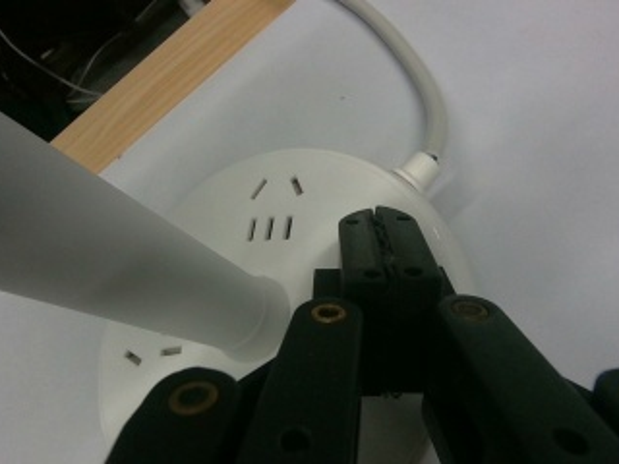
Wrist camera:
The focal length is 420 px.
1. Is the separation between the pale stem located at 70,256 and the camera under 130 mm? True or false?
true
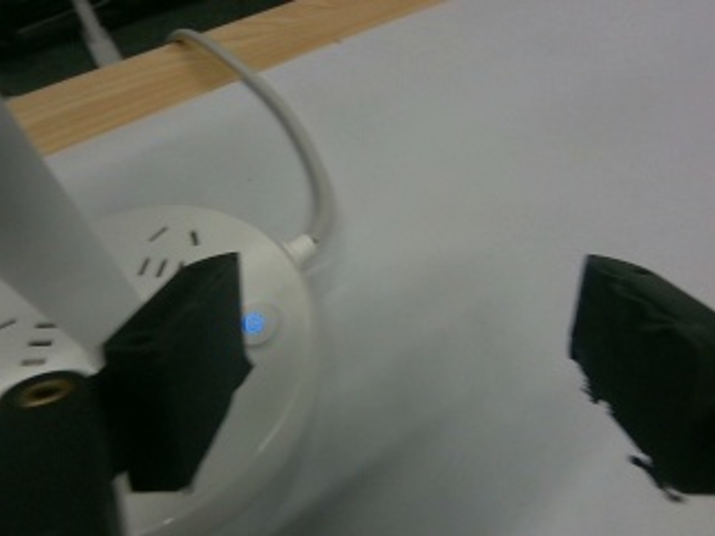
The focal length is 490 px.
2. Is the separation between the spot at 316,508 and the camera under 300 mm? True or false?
true
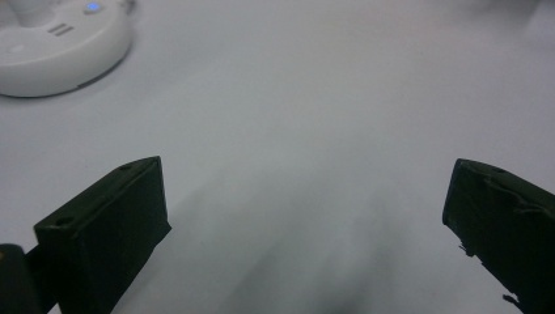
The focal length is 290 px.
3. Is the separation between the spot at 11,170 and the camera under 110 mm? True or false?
false
